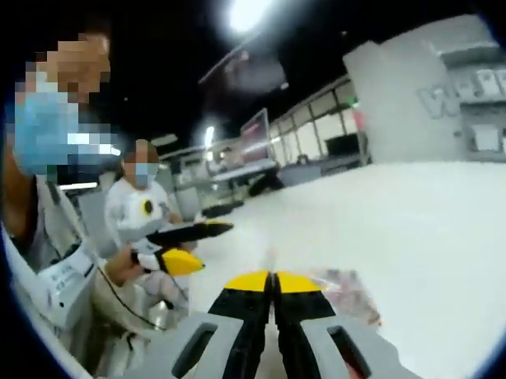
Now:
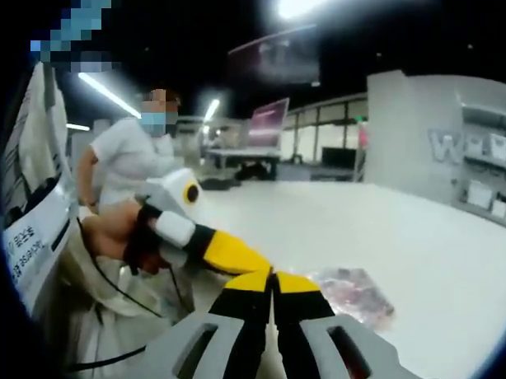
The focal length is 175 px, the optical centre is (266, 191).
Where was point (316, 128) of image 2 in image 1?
[314, 123]
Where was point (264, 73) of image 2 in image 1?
[237, 91]
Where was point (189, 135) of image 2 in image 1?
[195, 165]
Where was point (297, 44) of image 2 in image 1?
[255, 53]
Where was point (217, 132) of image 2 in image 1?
[221, 155]
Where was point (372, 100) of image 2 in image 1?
[355, 79]
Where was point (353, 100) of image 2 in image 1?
[339, 85]
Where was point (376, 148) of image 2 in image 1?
[374, 125]
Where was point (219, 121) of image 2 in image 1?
[220, 144]
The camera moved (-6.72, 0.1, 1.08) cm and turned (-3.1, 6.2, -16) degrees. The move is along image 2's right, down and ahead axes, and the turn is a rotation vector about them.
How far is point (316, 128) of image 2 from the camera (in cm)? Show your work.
In image 1: (314, 123)
Lens distortion: too large to triangulate
Depth by eye ~ 414.9 cm
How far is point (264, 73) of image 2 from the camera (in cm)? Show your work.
In image 1: (237, 91)
Lens distortion: too large to triangulate
Depth by eye ~ 70.9 cm
